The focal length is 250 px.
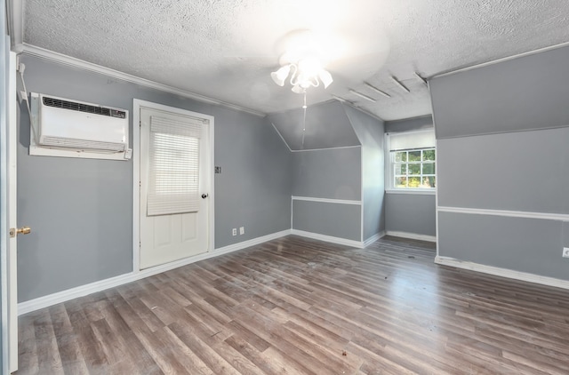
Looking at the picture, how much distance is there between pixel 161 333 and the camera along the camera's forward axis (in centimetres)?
201

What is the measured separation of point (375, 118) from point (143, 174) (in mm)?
4048

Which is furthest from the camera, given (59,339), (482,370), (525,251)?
(525,251)

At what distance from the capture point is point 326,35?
2.03 metres

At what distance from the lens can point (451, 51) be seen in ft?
7.48

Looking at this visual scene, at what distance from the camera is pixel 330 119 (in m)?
4.12

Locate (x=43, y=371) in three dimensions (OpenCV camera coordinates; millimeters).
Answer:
(-1591, 1210, 1630)

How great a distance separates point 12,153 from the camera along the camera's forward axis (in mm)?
1548

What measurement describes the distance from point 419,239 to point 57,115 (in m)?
5.58

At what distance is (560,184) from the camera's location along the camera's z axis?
9.37ft

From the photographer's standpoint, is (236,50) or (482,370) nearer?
(482,370)

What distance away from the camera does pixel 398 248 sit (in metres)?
4.23

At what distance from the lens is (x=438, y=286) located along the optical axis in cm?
282

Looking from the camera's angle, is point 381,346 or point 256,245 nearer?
point 381,346

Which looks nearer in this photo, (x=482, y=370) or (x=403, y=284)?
(x=482, y=370)

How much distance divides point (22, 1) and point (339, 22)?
7.14ft

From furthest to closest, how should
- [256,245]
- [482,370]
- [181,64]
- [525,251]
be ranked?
[256,245], [525,251], [181,64], [482,370]

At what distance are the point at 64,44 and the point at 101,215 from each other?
1.66 meters

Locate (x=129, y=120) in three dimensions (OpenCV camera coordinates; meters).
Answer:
(-1.81, -0.78, 2.89)

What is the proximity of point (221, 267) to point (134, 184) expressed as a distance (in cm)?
153

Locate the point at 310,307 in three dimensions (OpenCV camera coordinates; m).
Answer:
(0.25, 1.17, 2.39)

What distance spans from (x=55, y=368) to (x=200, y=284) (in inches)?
53.0

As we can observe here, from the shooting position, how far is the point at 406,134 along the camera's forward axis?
4898mm
